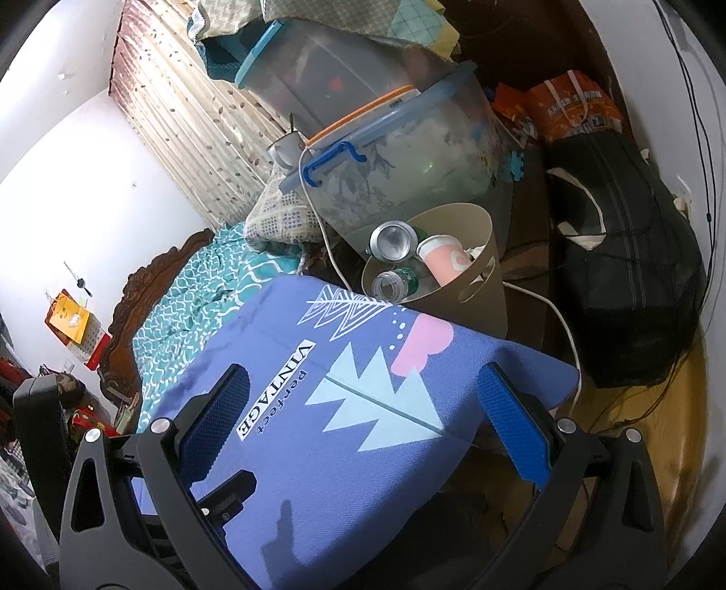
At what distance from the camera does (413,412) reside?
204mm

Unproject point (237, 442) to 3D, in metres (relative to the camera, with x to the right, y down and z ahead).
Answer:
(-0.168, 0.201, 0.308)

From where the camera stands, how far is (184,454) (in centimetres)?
6.1

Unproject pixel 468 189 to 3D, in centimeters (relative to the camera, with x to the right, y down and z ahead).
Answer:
(19.6, -18.9, 46.8)

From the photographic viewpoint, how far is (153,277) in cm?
189.7

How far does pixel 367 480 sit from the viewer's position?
0.180m

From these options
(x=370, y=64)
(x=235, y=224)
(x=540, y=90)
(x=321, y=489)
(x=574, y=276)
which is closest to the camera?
(x=321, y=489)

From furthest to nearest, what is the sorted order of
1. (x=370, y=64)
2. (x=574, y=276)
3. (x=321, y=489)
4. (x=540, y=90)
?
(x=540, y=90) → (x=574, y=276) → (x=370, y=64) → (x=321, y=489)

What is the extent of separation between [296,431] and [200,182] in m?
2.370

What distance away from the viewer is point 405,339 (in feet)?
0.871

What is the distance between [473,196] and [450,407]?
1.368 feet

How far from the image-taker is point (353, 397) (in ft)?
0.835

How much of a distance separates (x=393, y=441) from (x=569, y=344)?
0.403 m

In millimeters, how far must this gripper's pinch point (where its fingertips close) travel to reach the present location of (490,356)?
121

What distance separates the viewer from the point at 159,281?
1924mm

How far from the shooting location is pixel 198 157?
1677 mm

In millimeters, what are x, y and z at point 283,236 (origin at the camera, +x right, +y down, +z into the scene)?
(-221, -154, 752)

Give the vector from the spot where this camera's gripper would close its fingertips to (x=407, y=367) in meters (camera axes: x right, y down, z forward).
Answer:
(0.039, 0.031, 0.112)

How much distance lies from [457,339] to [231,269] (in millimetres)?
1362

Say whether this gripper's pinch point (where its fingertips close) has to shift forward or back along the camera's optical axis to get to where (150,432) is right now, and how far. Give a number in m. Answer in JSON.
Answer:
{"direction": "back", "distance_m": 0.069}

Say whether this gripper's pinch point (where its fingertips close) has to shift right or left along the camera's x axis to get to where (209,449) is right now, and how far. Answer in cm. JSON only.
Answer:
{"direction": "left", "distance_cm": 5.4}

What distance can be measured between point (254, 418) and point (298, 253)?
648 millimetres

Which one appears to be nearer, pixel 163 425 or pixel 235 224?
pixel 163 425

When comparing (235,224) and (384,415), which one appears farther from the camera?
(235,224)

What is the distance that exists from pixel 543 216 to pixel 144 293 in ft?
8.548

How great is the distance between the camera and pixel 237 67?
52.6 cm

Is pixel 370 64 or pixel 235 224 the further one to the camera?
pixel 235 224
